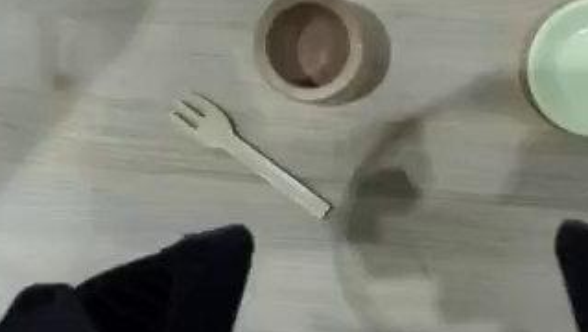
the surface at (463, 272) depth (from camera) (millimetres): 401
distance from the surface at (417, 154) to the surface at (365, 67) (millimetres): 72
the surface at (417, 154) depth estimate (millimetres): 403
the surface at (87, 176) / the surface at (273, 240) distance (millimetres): 124
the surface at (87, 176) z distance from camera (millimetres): 447
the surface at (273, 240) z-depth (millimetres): 424
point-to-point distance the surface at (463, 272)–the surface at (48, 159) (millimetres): 268
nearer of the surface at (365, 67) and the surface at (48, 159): surface at (365, 67)
